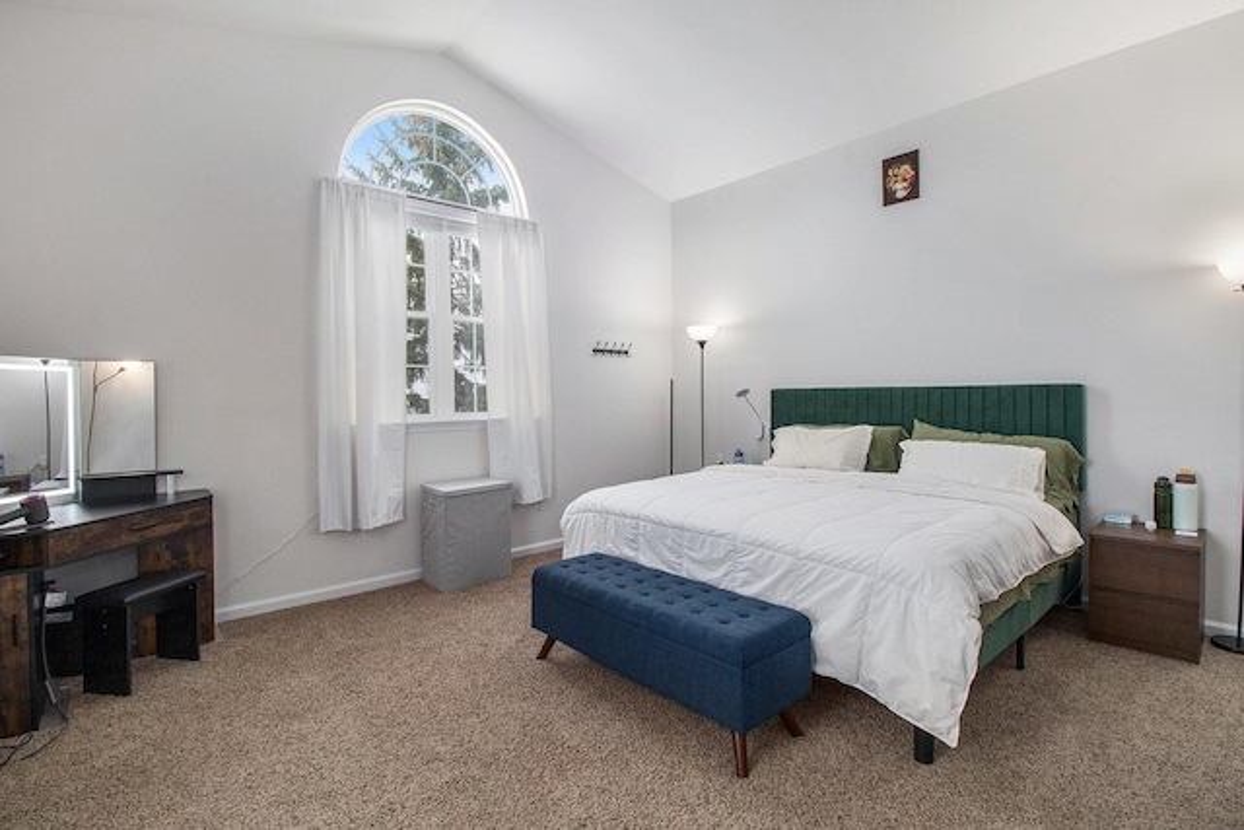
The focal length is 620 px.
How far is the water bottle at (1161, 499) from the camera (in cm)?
298.6
